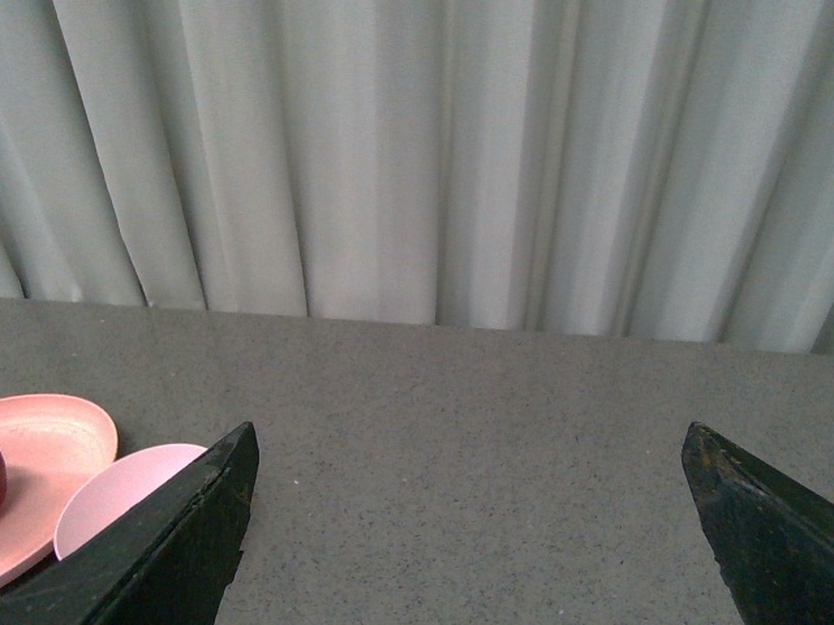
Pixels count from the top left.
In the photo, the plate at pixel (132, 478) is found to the left of the gripper.
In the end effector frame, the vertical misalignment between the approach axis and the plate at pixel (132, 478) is 24.9 centimeters down.
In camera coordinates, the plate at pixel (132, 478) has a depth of 41.4 centimeters.
